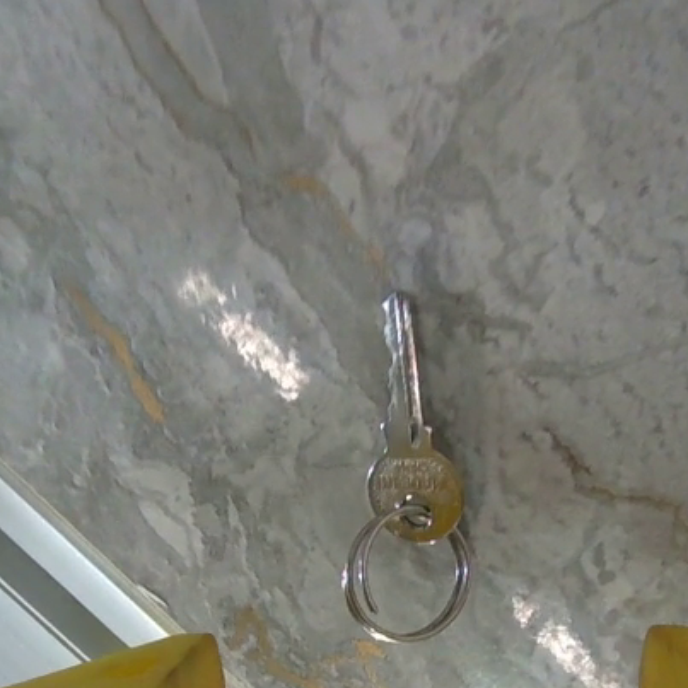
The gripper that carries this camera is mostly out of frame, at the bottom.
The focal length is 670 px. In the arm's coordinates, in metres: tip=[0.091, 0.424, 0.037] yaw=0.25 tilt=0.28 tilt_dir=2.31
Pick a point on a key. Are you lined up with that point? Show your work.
Key: at (410, 473)
Spot straight below the gripper: (446, 604)
Error right in the image: about -0.006 m
Error up in the image: about 0.022 m
Image right, in the arm's axes = (cos(yaw), sin(yaw)) = (cos(0.25), sin(0.25)) = (0.969, 0.247)
Image up, in the arm's axes = (-sin(yaw), cos(yaw)) = (-0.247, 0.969)
Move = error right * image right + error up * image up = -0.006 * (0.969, 0.247) + 0.022 * (-0.247, 0.969) = (-0.011, 0.020) m
New position = tip + move = (0.091, 0.424) + (-0.011, 0.020) = (0.080, 0.444) m
Length of the move = sqrt((-0.011)^2 + 0.020^2) = 0.023 m
Lined up (within 0.02 m)? 0.023 >= 0.02, so no
